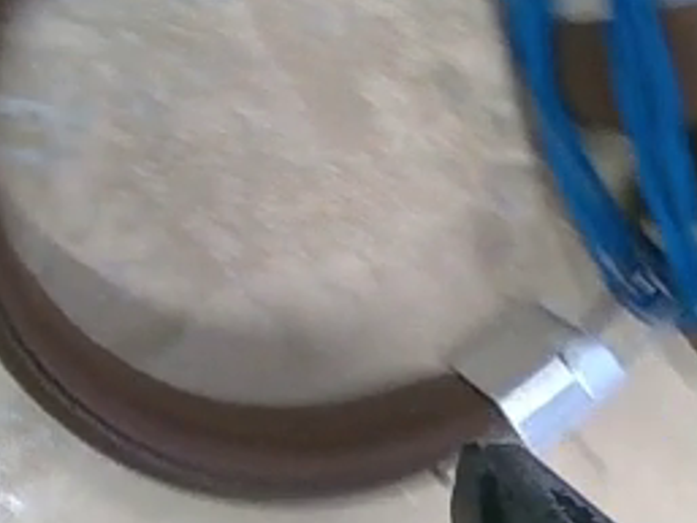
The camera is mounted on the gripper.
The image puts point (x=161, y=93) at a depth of 23.2 cm.
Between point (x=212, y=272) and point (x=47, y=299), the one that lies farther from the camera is point (x=212, y=272).
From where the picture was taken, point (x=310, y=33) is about 24.3 cm away.
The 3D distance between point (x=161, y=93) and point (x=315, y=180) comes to 3.8 cm.
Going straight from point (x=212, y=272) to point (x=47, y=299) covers 4.3 cm.
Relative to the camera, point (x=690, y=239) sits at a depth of 22.6 cm.
